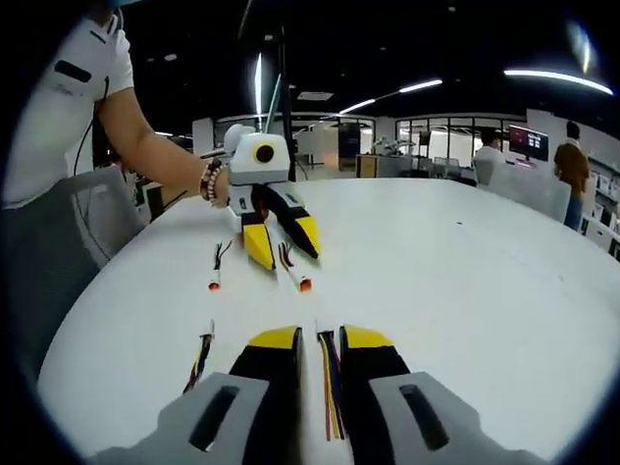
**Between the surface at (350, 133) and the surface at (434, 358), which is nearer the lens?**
the surface at (434, 358)

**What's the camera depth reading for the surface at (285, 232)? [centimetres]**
around 26.6 cm

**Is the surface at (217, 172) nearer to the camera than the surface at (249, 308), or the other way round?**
the surface at (249, 308)

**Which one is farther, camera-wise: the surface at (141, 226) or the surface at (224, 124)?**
the surface at (224, 124)

